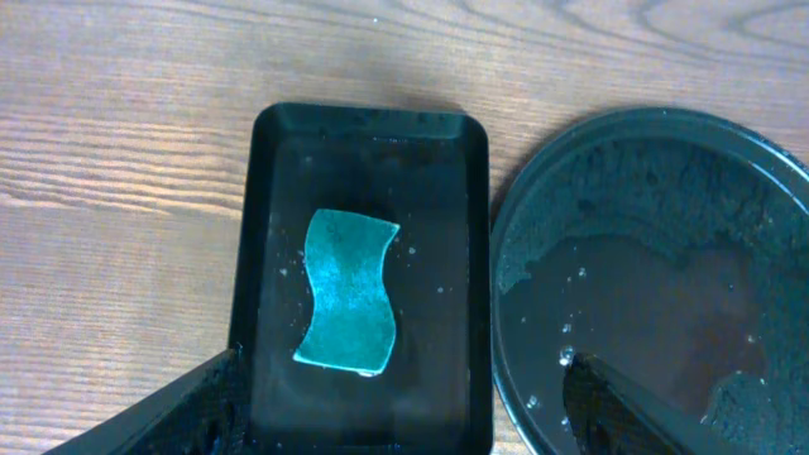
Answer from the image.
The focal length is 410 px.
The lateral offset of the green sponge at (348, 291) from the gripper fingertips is four centimetres to the left.
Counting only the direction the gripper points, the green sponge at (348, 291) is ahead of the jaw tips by eighteen centimetres.
